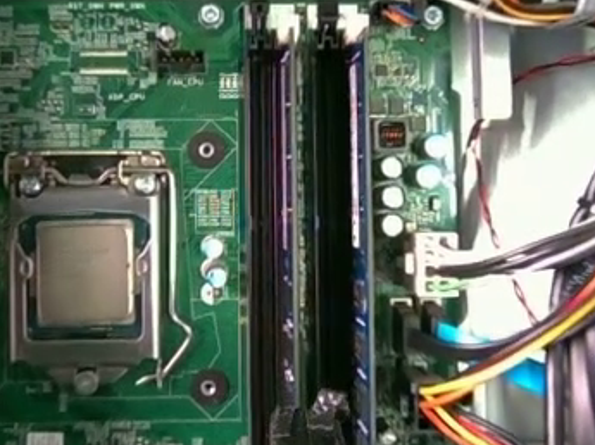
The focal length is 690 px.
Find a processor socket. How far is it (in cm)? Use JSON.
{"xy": [87, 273], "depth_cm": 21.1}
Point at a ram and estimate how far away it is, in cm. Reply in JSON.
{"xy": [354, 231], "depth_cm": 20.3}
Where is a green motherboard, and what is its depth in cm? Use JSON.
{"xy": [111, 57], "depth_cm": 22.1}
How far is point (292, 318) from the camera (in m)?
0.21
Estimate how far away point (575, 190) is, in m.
0.24
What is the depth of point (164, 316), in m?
0.21
